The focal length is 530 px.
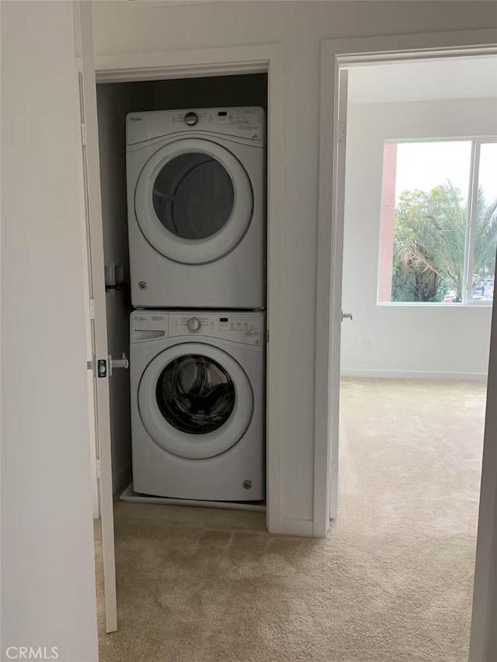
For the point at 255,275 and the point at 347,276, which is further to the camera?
the point at 347,276

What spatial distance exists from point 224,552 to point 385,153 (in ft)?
13.7

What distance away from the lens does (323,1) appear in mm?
2033

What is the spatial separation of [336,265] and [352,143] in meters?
3.13

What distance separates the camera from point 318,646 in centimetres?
171

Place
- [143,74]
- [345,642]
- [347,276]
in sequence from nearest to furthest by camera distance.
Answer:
1. [345,642]
2. [143,74]
3. [347,276]

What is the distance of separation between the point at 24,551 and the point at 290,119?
5.94ft

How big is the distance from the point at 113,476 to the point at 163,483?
11.6 inches

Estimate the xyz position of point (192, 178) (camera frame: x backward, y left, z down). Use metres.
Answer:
(-2.61, 0.28, -0.75)

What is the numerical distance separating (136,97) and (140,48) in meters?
0.88

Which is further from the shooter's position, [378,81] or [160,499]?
[378,81]

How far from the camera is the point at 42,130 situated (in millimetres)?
990

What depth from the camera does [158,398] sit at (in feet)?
8.83

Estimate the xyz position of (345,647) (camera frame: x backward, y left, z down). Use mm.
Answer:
(-1708, -313, 1027)

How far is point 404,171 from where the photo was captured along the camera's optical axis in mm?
5156

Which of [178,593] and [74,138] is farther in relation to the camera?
[178,593]

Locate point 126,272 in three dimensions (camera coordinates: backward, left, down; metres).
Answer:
(-2.89, 0.67, -0.32)

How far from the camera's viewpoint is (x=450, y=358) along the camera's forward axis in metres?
5.19

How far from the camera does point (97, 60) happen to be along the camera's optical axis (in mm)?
2193

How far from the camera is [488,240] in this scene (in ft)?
16.8

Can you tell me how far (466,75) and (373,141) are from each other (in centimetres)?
108

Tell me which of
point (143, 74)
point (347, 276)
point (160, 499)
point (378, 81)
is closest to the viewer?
point (143, 74)

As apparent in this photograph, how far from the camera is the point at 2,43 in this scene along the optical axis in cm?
83
